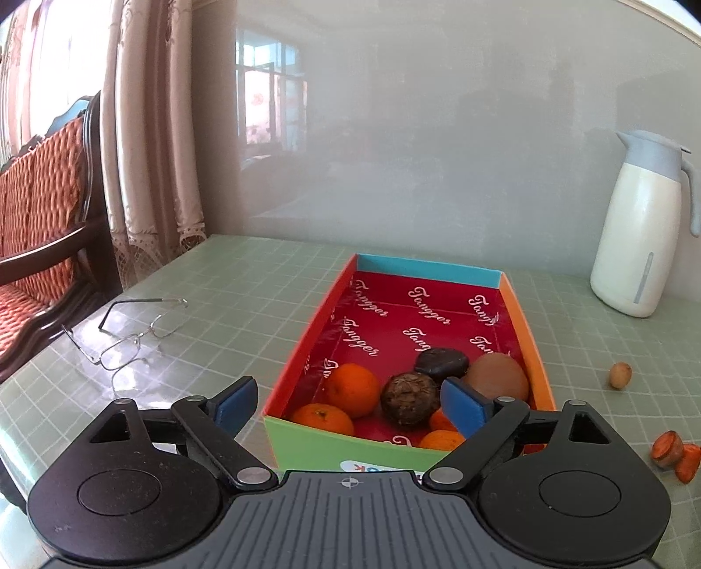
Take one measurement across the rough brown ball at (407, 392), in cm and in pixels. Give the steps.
Real span: about 3.8 cm
Edge pixels: (403, 373), (416, 425)
Span in the image = sqrt((416 - 403)^2 + (425 - 373)^2) = 54 px
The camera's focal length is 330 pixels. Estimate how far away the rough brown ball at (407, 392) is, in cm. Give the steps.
Distance = focal length * real span / span in the image = 330 * 3.8 / 54 = 23.2 cm
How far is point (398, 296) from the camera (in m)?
0.369
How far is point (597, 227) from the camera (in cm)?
42.6
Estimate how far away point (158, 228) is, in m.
0.572
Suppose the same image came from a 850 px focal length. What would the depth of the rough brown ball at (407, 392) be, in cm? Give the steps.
Distance = focal length * real span / span in the image = 850 * 3.8 / 54 = 59.8 cm
